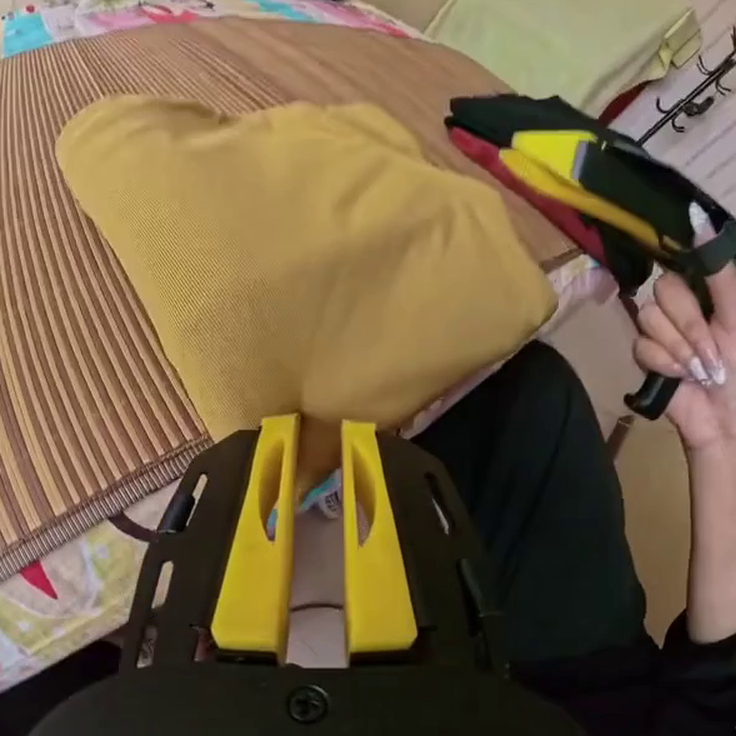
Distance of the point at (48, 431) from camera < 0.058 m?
Nope

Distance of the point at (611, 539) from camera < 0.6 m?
Yep

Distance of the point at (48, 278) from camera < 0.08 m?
Nope

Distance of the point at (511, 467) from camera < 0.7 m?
Yep

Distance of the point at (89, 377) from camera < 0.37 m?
Yep

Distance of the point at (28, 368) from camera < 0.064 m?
Nope

